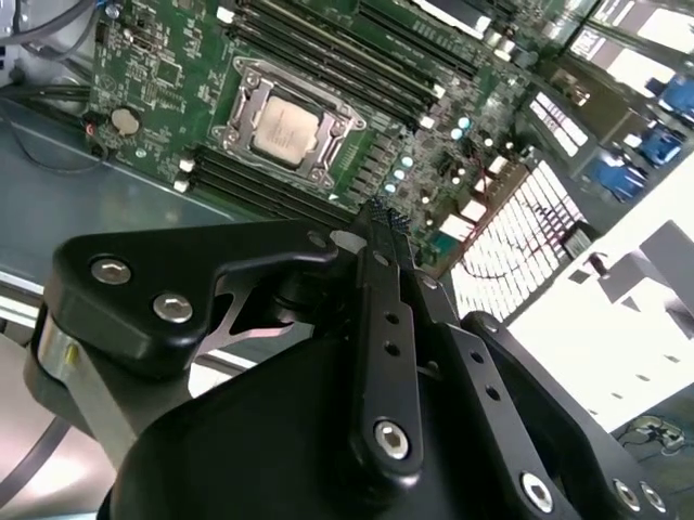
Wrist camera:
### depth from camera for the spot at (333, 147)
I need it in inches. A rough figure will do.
The depth is 13 in.

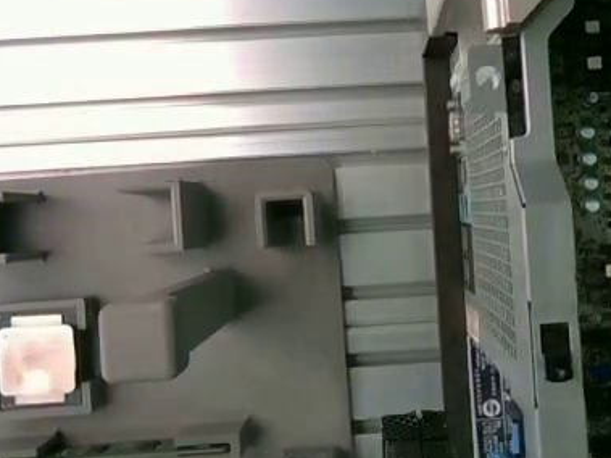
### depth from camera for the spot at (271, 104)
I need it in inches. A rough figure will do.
The depth is 15 in.

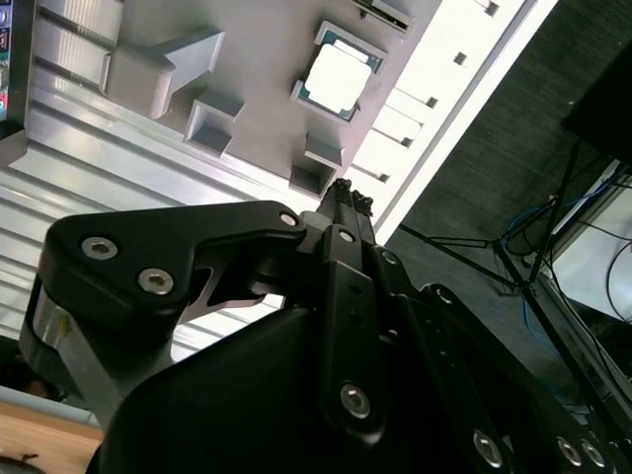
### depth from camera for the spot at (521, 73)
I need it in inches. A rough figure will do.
The depth is 43 in.

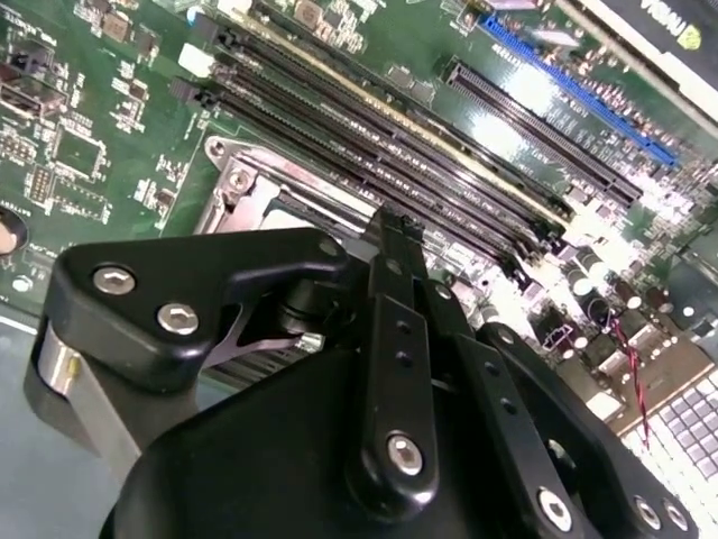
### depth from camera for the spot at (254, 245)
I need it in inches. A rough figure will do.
The depth is 4 in.

